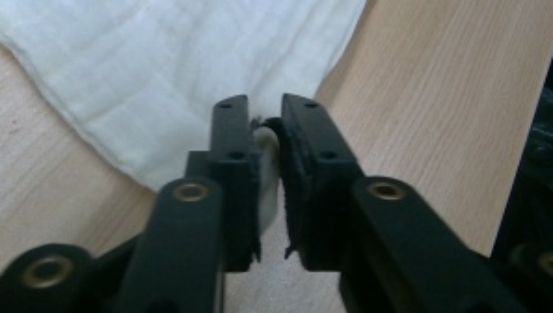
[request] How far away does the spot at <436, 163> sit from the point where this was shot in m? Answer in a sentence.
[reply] It's about 0.16 m away.
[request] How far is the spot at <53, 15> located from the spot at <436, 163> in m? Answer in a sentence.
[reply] I get 0.15 m.
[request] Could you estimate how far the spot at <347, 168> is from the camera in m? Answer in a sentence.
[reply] The spot at <347, 168> sits about 0.08 m away.
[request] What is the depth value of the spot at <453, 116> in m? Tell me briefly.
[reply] About 0.17 m from the camera.
